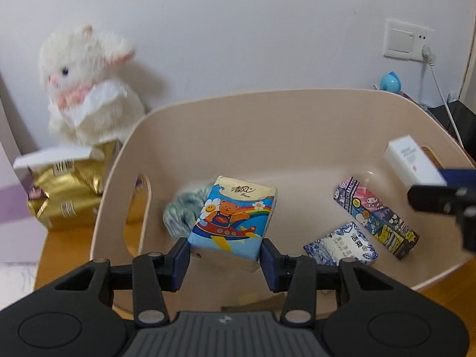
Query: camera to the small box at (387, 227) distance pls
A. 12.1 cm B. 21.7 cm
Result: B
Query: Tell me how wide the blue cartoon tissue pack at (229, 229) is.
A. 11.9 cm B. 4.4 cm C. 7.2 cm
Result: B
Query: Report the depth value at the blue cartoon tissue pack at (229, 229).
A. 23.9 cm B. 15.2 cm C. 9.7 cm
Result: B
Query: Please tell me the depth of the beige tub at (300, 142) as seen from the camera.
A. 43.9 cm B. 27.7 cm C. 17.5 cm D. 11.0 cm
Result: B
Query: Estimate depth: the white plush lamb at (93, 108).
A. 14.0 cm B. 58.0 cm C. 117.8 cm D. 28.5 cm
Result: D
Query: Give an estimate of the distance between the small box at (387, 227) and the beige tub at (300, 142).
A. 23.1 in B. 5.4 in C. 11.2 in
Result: B
